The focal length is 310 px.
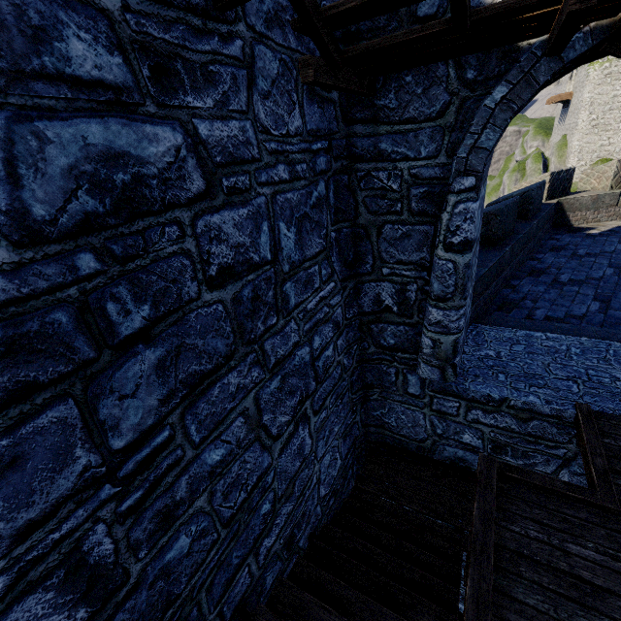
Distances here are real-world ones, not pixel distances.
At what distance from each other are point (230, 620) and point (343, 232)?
4.53 metres

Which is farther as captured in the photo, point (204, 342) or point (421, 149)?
point (421, 149)

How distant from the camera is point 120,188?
5.66 ft

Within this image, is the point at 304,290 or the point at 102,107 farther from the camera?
the point at 304,290

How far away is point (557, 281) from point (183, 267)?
8906mm

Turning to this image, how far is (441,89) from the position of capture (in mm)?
3305

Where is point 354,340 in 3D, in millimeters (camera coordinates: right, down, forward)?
(722, 484, 5078)

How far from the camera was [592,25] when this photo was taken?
2.58m

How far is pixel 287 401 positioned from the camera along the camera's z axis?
11.8 feet

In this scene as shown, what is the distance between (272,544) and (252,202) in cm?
385

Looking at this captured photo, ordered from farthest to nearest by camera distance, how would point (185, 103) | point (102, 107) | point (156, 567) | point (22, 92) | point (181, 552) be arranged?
point (181, 552) → point (156, 567) → point (185, 103) → point (102, 107) → point (22, 92)

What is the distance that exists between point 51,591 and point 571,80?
48.6 meters

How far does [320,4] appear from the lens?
10.4 feet

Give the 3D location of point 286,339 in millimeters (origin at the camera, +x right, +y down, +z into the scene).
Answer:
(-261, 314, 3404)

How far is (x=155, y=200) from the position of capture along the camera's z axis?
191 centimetres

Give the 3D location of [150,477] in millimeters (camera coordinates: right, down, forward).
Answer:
(-1092, 1146, 2125)

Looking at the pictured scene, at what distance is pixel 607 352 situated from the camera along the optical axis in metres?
5.04

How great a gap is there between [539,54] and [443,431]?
5.06 metres

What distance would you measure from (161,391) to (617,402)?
5.58 m

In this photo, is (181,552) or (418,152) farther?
(418,152)

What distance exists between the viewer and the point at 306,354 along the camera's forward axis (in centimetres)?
383

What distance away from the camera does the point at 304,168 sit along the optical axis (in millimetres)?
3283

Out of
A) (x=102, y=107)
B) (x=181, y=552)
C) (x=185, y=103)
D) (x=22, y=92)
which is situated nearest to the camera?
(x=22, y=92)
